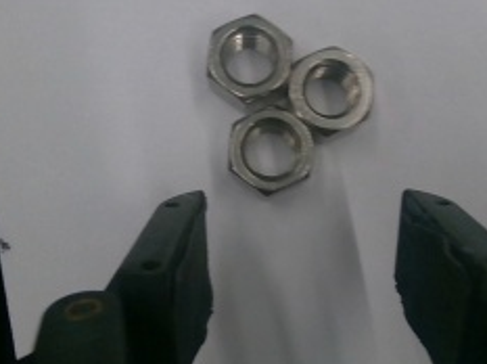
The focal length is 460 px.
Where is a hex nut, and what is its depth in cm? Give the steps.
Location: (335, 65)
Edges: (291, 103), (371, 77)
Size in the image = sqrt((371 - 291)^2 + (103 - 77)^2) = 84 px
True size: about 2.2 cm
Distance from the camera = focal length * true size / size in the image = 460 * 2.2 / 84 = 12.0 cm
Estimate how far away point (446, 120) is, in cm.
12.6
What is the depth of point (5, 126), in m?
0.122
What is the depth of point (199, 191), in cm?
11.8
